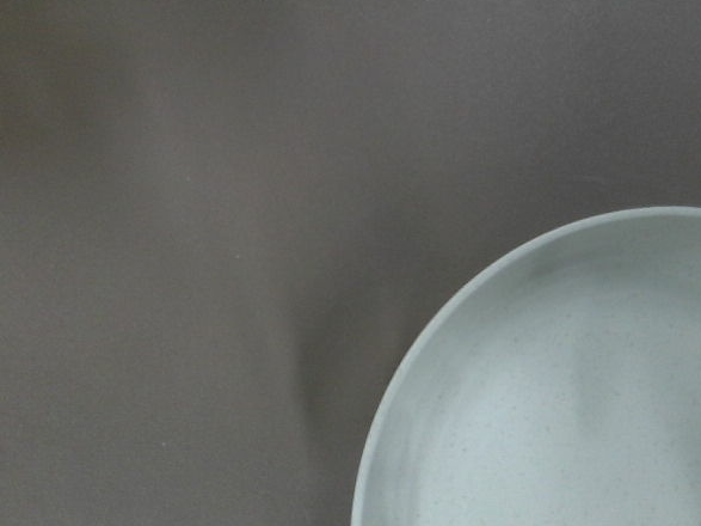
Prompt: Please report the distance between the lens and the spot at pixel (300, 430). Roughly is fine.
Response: 19 cm

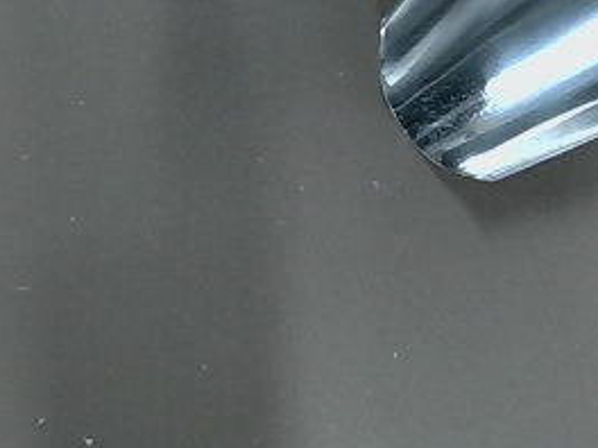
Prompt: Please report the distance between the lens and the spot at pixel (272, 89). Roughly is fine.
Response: 39 cm

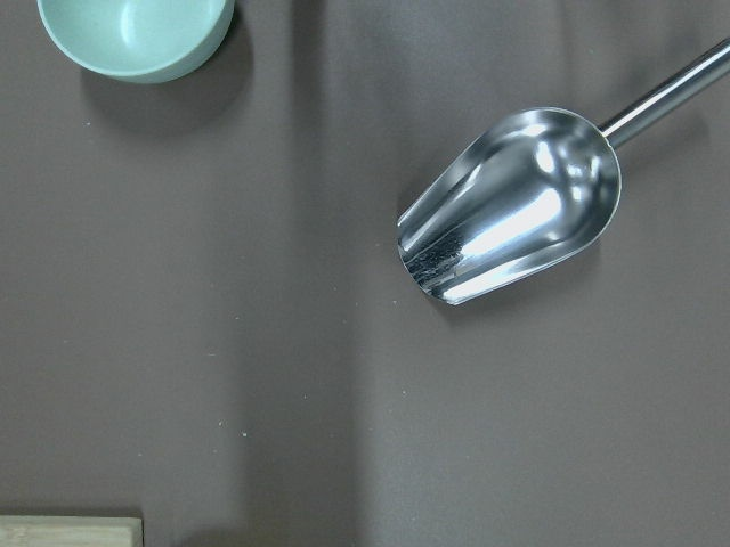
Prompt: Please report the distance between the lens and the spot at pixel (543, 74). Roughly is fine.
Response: 37 cm

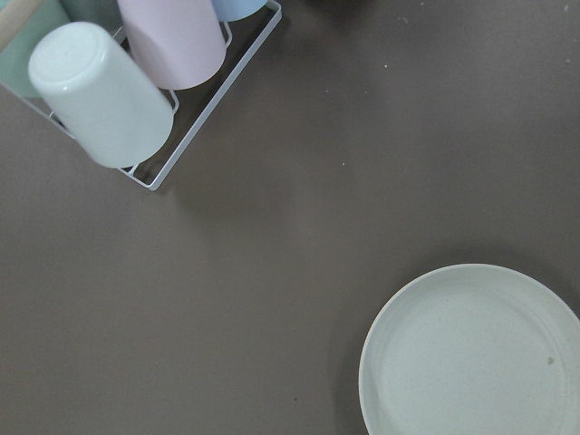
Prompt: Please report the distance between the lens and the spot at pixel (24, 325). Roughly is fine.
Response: 40 cm

